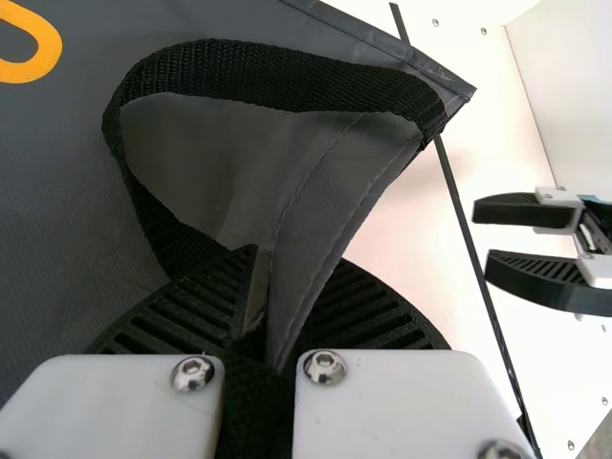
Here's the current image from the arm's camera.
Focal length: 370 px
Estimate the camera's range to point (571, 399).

~0.555 m

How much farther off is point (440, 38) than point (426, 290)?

~0.128 m

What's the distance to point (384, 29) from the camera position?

~0.506 m

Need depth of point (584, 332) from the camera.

~0.621 m

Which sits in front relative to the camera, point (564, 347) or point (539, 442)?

Point (539, 442)

